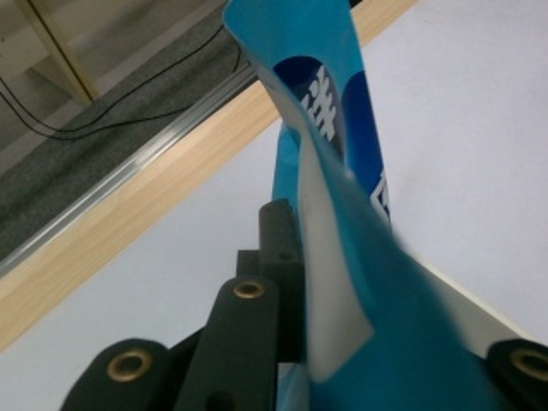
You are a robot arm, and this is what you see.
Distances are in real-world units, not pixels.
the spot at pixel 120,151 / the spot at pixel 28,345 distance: 109cm.
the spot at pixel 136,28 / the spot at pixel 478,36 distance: 161cm.
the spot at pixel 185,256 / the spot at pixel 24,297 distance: 16cm.
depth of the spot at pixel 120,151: 129cm.
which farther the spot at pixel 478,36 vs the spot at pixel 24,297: The spot at pixel 478,36.
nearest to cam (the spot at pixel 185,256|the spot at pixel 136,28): The spot at pixel 185,256.
